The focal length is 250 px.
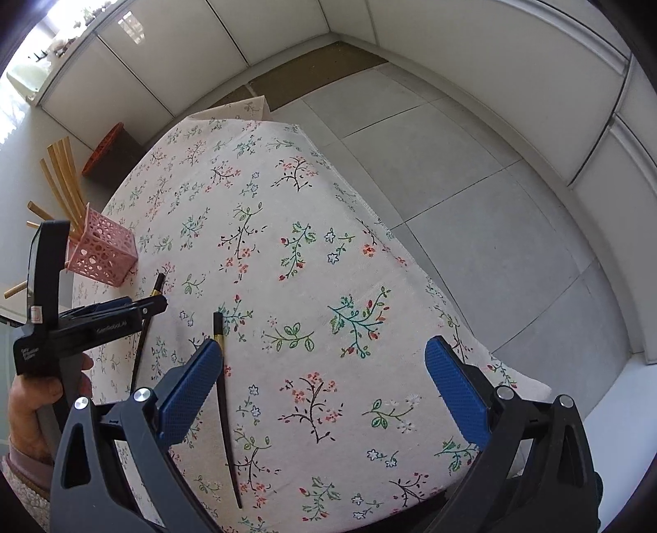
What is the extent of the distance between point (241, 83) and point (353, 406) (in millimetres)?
1246

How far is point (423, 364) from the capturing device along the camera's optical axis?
155 millimetres

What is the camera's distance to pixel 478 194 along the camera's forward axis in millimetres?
441

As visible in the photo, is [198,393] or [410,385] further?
[410,385]

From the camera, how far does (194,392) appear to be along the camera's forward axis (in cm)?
7.8

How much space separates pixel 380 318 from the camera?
0.174 metres

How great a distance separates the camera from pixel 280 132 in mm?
287

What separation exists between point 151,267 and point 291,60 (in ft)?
3.714

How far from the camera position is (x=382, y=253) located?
192 mm

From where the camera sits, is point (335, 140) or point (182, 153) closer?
point (182, 153)

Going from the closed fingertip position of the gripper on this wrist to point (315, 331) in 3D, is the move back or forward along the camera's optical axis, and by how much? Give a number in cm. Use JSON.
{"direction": "forward", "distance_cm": 5.7}

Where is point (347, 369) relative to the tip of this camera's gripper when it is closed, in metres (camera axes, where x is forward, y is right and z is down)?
(0.041, 0.015, 0.034)

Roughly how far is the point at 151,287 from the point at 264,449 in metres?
0.230

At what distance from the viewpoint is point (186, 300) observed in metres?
0.236

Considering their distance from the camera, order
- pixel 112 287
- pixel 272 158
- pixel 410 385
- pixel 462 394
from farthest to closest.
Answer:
1. pixel 112 287
2. pixel 272 158
3. pixel 410 385
4. pixel 462 394

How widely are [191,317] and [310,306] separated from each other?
0.130 m

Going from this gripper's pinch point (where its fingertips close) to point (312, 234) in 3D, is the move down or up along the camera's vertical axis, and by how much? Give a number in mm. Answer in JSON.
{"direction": "up", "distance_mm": 68}

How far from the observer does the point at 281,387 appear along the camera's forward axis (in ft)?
0.591

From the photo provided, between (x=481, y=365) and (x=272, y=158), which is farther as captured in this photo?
(x=272, y=158)

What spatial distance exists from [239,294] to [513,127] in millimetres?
617

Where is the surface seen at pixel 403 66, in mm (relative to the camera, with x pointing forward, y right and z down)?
(615, 267, -692)

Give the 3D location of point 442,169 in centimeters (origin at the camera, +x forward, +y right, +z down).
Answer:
(48.4, 26.1, -22.5)

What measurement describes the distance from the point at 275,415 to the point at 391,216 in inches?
16.62

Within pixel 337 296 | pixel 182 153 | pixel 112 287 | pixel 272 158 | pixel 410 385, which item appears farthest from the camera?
pixel 182 153

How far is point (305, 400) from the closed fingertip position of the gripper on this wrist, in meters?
0.075

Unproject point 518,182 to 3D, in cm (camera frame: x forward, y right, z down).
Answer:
(41.8, 43.8, -20.0)

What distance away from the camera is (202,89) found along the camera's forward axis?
0.793 m
